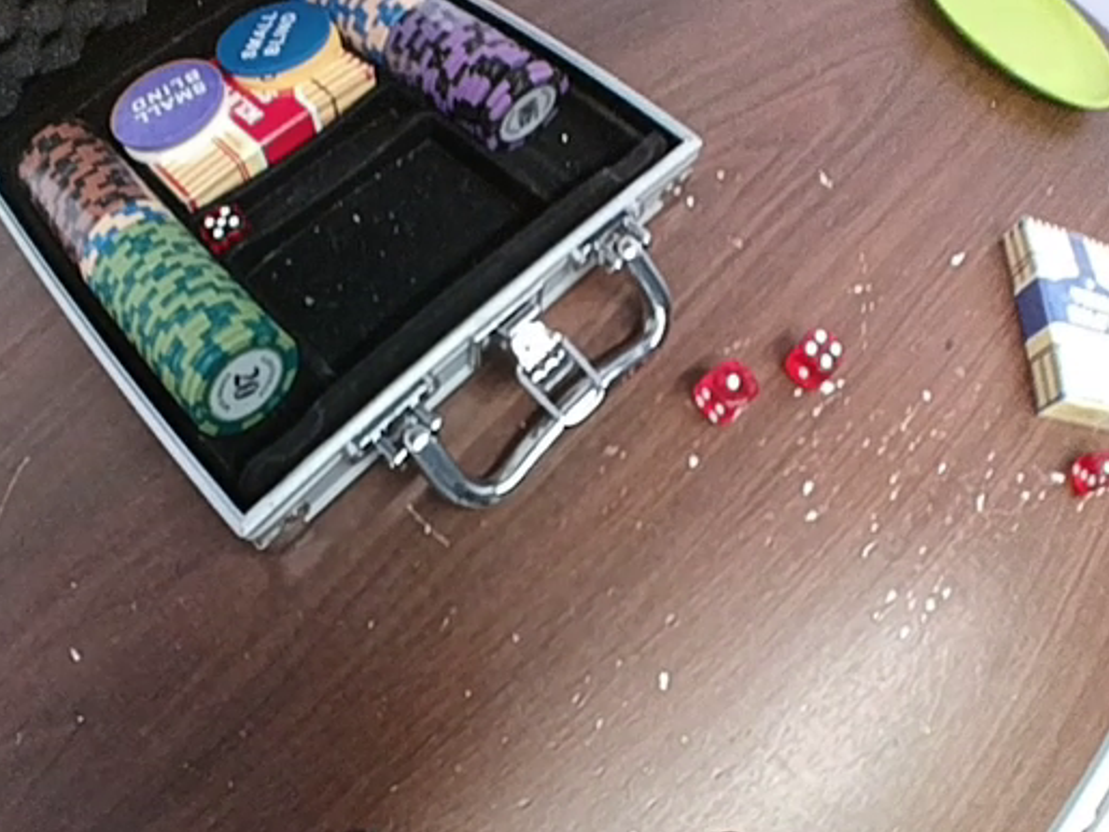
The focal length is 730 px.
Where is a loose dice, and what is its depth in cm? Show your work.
Pixel: (724, 389)
Opposite edges: (701, 415), (747, 369)
Span in the image = sqrt((747 - 701)^2 + (415 - 369)^2) = 65 px
True span: about 2.2 cm
Depth = focal length * true span / span in the image = 730 * 2.2 / 65 = 24.7 cm
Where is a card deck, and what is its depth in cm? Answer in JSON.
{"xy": [259, 132], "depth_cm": 23.7}
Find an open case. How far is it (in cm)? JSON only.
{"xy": [324, 477], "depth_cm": 20.6}
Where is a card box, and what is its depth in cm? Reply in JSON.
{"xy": [1079, 324], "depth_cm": 24.2}
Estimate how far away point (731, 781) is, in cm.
21.0
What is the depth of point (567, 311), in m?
0.251
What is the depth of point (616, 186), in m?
0.225
